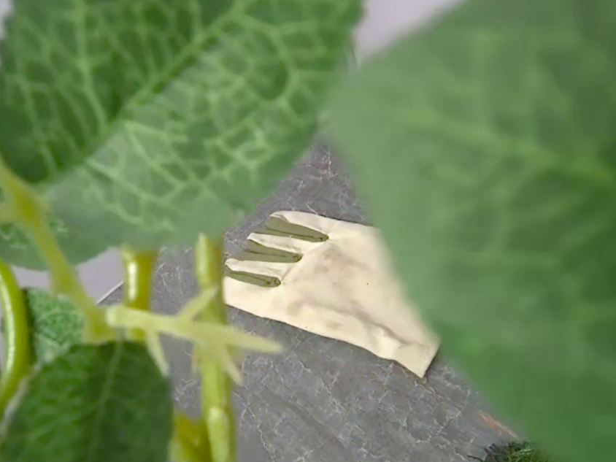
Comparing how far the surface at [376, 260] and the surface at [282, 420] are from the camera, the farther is the surface at [376, 260].
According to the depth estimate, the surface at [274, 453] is 403 mm from the camera.
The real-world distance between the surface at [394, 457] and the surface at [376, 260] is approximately 178 mm.
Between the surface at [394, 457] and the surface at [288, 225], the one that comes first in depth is the surface at [394, 457].
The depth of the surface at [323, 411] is 416 mm.
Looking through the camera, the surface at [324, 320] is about 463 mm away.
